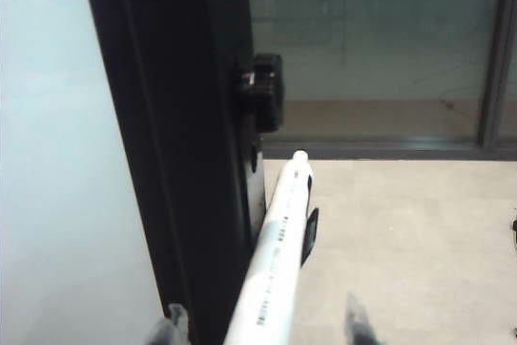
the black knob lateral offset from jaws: Left 4 mm
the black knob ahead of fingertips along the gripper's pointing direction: 43 mm
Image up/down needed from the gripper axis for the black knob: Up
